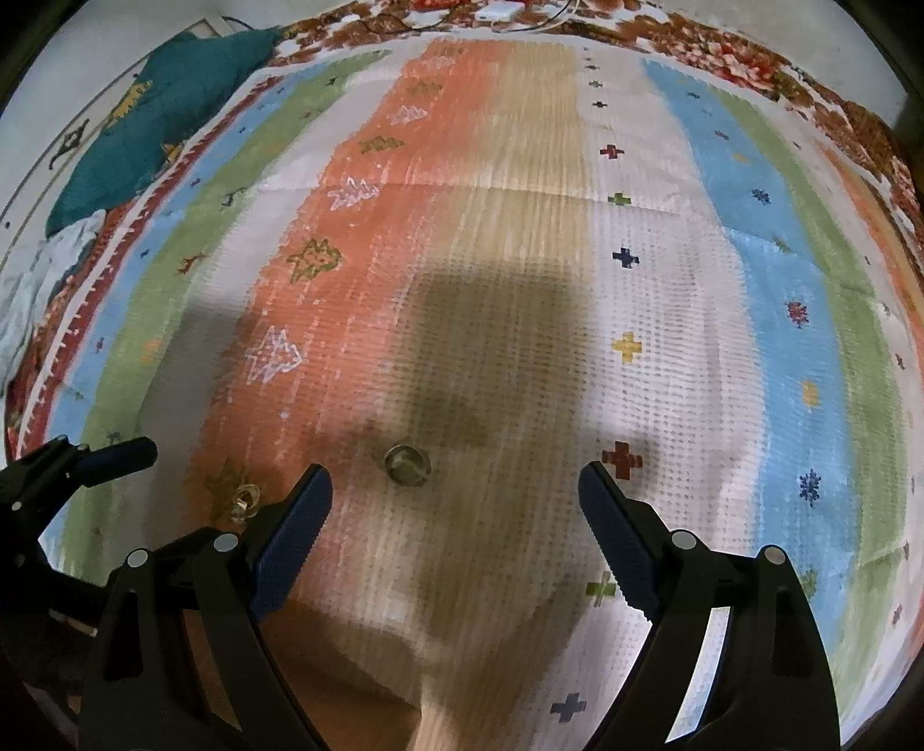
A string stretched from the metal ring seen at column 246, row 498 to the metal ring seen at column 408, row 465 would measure 9 cm.
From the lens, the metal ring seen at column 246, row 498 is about 16 cm away.
